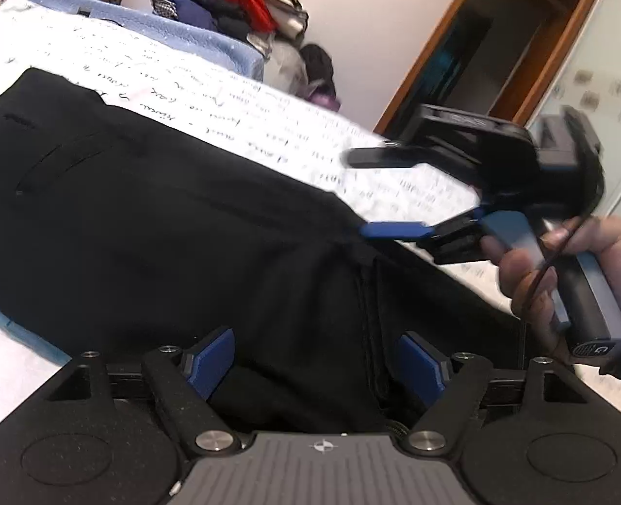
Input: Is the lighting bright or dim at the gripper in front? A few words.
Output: Fairly dim, dark foreground
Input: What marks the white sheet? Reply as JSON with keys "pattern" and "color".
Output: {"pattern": "handwriting-like script", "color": "black"}
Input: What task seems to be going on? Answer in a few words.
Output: Handling or folding clothing
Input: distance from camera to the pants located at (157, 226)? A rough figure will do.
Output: 18 cm
